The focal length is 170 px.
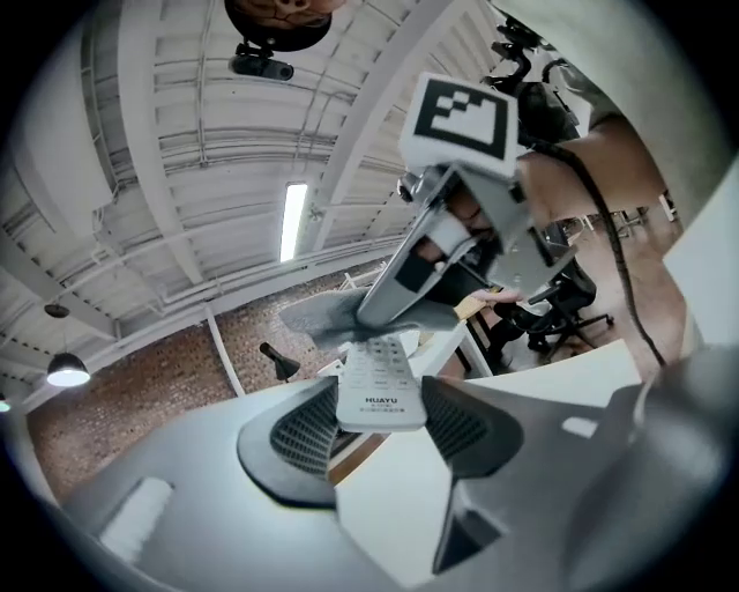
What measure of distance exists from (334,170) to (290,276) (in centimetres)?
191.7

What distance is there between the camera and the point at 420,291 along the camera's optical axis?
0.12 metres

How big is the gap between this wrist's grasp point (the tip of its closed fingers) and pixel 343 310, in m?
0.06

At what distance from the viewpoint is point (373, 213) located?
3.35m

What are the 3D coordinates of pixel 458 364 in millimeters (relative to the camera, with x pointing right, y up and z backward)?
(974, -824, -1786)

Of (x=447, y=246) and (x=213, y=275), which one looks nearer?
(x=447, y=246)

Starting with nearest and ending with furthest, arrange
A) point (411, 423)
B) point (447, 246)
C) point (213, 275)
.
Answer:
point (411, 423) < point (447, 246) < point (213, 275)

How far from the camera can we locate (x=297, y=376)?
2317 mm

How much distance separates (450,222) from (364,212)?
11.149ft

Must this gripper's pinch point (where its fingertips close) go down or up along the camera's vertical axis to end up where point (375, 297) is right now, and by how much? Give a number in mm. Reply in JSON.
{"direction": "up", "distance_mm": 50}

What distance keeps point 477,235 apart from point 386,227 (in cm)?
379.8

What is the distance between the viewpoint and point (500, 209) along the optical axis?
0.266ft

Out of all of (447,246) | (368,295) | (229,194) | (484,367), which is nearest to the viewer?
(447,246)

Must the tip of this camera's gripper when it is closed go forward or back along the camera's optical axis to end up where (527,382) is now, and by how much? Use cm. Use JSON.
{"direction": "forward", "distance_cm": 20.4}

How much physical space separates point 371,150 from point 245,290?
277.5 centimetres

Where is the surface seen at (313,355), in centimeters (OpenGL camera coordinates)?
(-93.6, -99.2, -256.9)

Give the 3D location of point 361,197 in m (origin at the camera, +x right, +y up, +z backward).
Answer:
(-0.189, 1.604, -2.723)

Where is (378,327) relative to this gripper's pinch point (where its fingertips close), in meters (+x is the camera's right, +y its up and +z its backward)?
(-0.004, 0.024, -0.031)

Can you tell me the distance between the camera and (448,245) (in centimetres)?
10.4

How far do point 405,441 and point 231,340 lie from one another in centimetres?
274.2

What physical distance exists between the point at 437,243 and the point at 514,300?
4.297 feet

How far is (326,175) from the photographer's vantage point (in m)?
1.86

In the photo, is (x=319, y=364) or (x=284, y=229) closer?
(x=284, y=229)

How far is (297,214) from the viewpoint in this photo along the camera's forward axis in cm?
156.3

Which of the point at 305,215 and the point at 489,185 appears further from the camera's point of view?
the point at 305,215

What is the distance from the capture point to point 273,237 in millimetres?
2375

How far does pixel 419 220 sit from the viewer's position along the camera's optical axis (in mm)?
103
